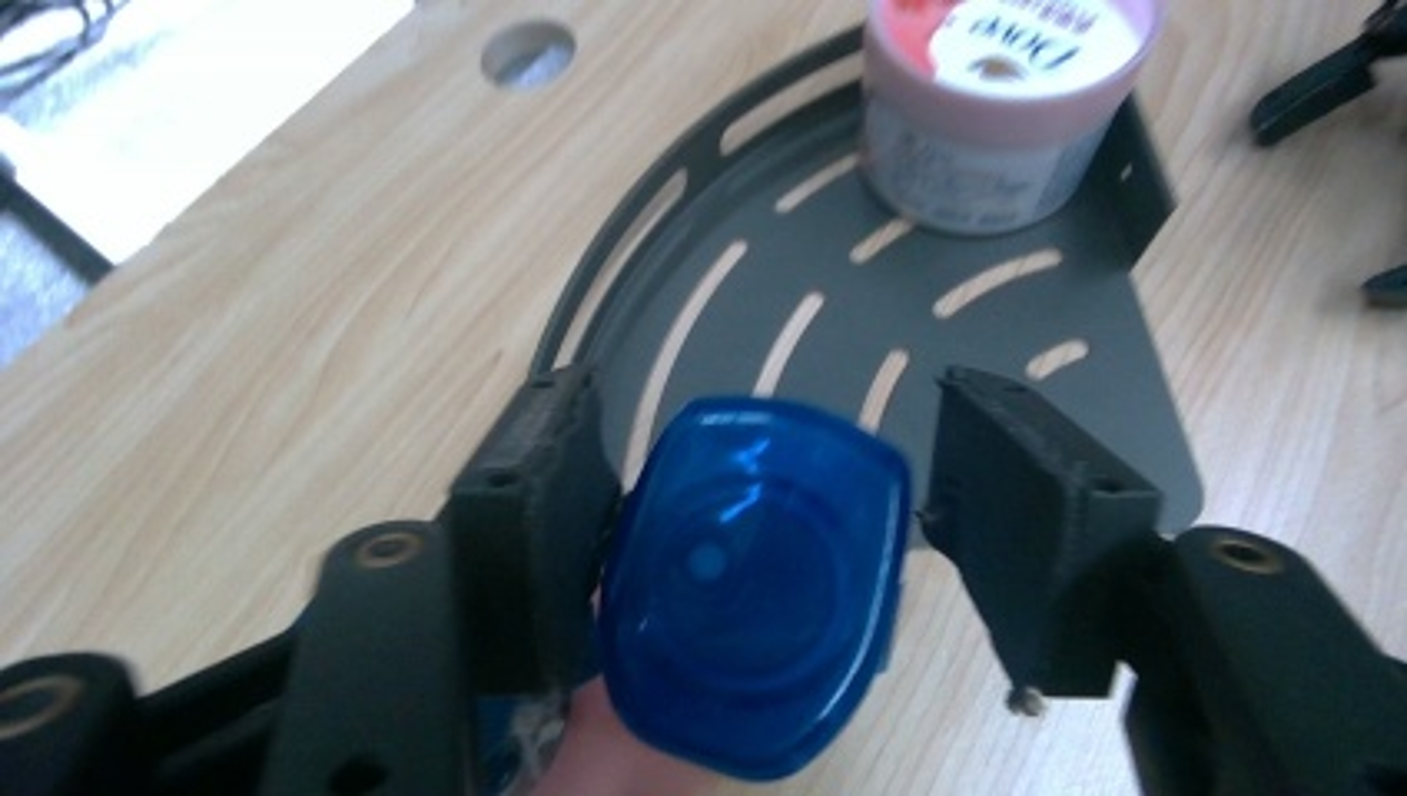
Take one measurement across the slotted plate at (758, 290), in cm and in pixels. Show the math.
Physical size ≈ 20.2 cm
Edge pixels: (596, 244), (1131, 290)
Size in pixels = sqrt((1131 - 596)^2 + (290 - 244)^2) = 537 px
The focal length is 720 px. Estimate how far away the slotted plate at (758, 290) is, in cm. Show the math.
Depth = focal length * physical size / size in pixels = 720 * 20.2 / 537 = 27.1 cm
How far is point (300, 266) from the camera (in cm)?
32.1
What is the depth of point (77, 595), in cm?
26.4
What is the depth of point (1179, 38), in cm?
32.4
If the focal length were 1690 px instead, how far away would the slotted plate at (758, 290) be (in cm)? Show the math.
Depth = focal length * physical size / size in pixels = 1690 * 20.2 / 537 = 63.6 cm
